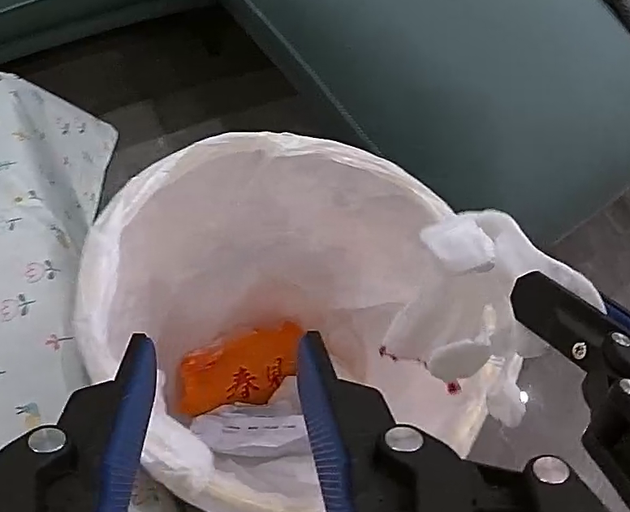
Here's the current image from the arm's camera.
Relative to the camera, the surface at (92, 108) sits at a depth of 94 centimeters.
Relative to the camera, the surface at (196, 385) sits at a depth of 44 centimeters.
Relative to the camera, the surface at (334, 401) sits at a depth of 10 centimeters.
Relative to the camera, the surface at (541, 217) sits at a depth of 52 centimeters.
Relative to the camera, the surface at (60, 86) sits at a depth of 96 centimeters.
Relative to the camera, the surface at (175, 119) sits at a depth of 97 centimeters.
